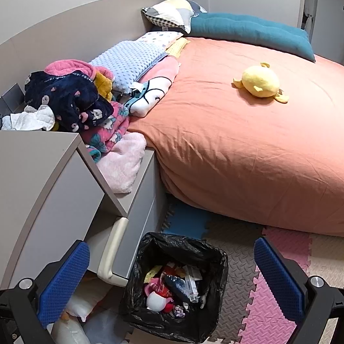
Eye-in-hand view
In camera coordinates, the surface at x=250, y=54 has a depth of 114.0 cm.
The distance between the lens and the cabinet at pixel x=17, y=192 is 25.2 cm.
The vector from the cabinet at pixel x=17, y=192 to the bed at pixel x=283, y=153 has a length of 74.7 cm.
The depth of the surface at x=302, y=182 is 60.5 cm.
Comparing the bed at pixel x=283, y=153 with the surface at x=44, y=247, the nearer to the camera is the surface at x=44, y=247.
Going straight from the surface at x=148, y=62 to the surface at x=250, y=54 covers 79.3 cm.
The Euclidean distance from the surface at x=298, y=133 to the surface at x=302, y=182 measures 20.3 cm.
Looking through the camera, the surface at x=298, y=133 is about 66.7 cm away.
